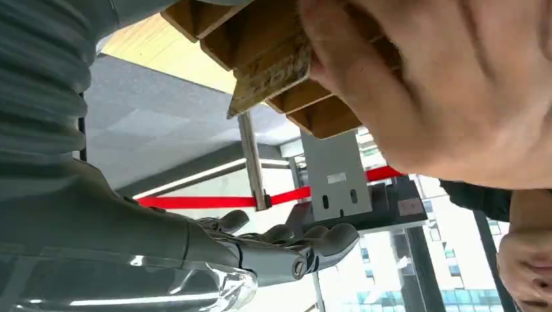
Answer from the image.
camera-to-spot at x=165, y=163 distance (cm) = 369
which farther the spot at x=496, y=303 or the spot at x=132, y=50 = spot at x=496, y=303
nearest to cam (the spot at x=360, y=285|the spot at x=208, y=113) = spot at x=208, y=113
